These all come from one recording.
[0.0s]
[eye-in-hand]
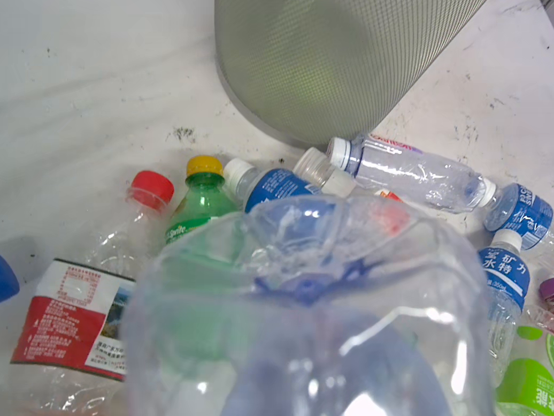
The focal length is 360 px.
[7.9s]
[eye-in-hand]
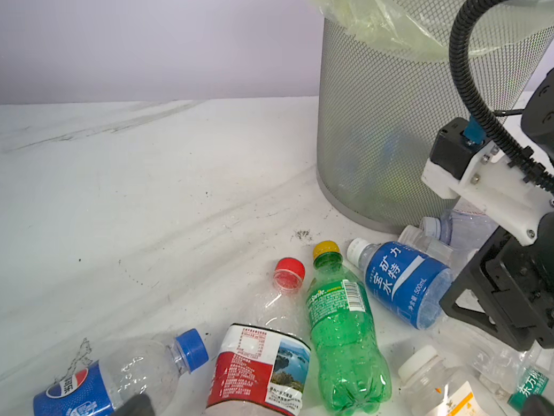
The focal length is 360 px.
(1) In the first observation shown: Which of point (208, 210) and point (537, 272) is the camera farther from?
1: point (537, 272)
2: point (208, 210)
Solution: 1
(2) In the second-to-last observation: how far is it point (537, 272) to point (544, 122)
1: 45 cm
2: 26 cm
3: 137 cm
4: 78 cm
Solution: 2
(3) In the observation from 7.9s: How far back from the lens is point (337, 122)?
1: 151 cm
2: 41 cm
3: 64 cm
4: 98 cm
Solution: 2
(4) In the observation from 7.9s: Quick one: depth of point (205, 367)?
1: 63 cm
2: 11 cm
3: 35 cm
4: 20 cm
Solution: 3
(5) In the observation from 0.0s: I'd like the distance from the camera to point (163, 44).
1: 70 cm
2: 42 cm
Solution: 2
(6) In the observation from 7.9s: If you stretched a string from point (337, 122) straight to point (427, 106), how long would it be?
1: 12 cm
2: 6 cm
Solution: 1
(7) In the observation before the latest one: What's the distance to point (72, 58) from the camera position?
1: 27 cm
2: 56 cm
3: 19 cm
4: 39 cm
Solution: 4
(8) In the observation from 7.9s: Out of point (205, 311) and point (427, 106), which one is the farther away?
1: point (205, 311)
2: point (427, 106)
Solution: 1
